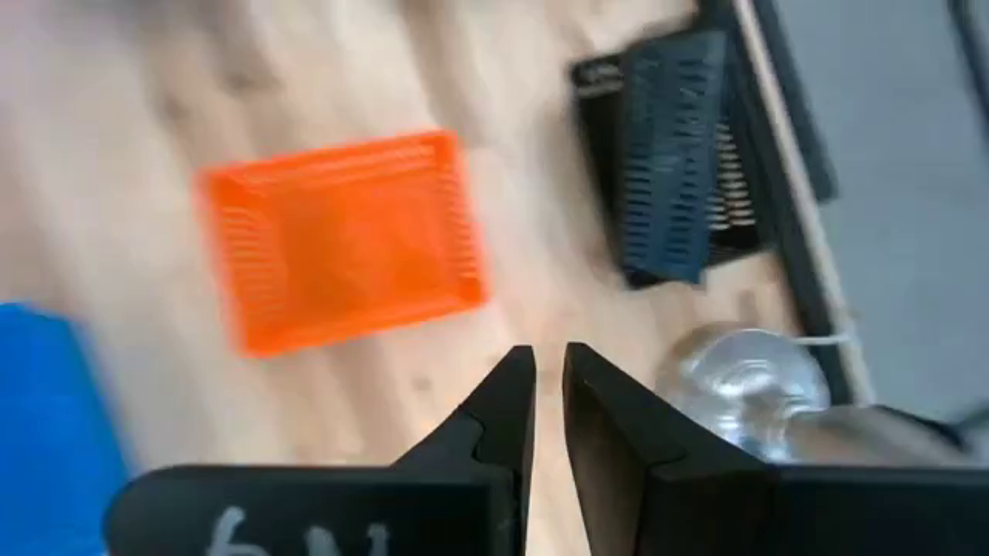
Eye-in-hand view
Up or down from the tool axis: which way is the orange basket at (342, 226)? Down
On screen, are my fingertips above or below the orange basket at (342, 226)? Below
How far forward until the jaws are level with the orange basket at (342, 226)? 9.5 in
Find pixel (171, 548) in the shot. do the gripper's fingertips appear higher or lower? Higher
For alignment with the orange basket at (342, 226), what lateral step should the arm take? Left: 4.7 in
